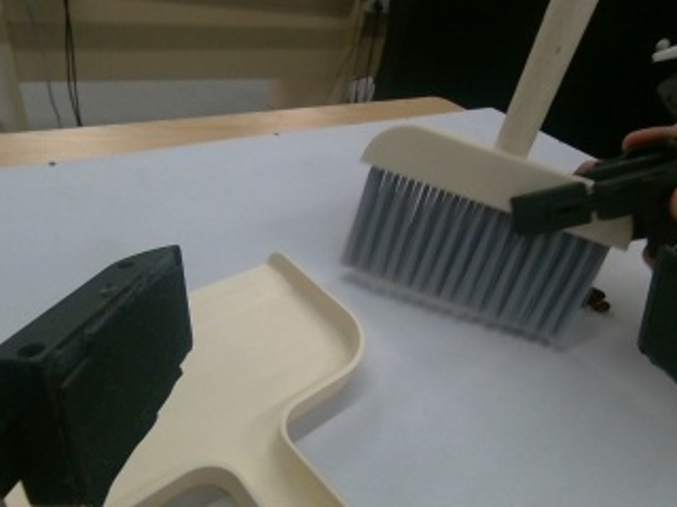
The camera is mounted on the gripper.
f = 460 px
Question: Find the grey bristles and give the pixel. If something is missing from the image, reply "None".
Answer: (468, 258)

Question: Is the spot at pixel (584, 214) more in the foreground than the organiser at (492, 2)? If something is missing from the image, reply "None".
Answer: None

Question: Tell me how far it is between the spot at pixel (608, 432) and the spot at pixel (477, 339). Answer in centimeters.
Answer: The vector from the spot at pixel (608, 432) to the spot at pixel (477, 339) has a length of 8.5 centimetres.

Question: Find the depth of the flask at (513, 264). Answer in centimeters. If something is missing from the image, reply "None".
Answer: None

